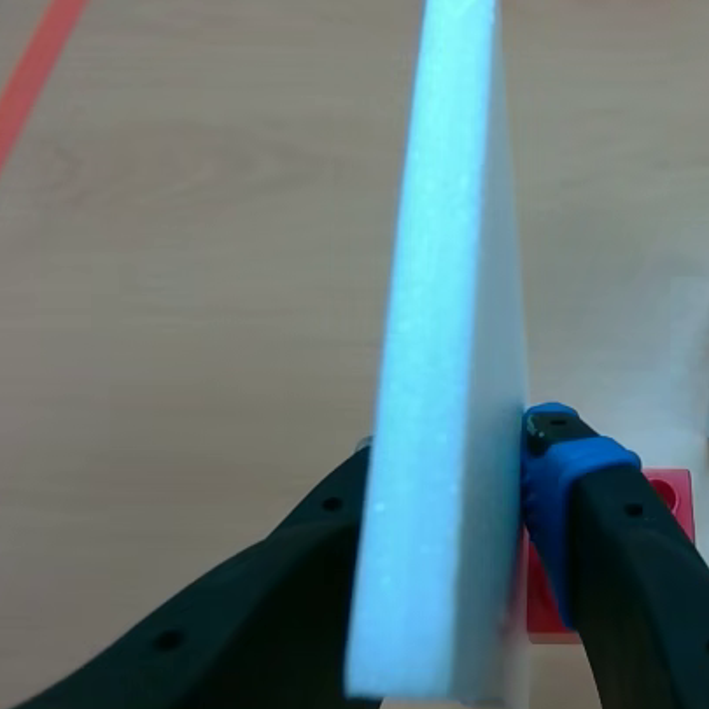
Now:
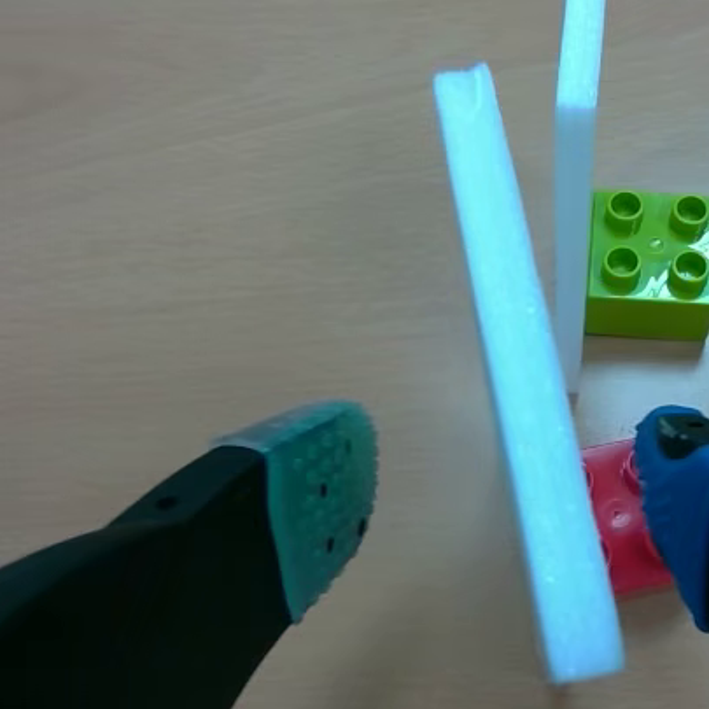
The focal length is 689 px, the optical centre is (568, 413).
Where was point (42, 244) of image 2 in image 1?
[305, 282]
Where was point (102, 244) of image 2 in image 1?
[349, 285]
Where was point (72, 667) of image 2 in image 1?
on the gripper
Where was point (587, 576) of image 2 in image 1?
moved
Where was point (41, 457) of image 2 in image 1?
[298, 447]
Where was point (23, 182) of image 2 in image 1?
[292, 234]
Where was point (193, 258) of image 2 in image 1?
hidden
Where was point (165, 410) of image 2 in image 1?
hidden
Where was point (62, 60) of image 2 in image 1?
[325, 140]
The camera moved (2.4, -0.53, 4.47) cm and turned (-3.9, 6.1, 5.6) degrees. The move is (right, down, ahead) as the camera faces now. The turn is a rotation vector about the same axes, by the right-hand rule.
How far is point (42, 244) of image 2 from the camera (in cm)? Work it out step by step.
Same point in image 1: (305, 282)
Lens distortion: too large to triangulate
Estimated depth ≈ 20.5 cm
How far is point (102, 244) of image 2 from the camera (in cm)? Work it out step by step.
Same point in image 1: (349, 285)
Lens distortion: too large to triangulate
Estimated depth ≈ 20.5 cm
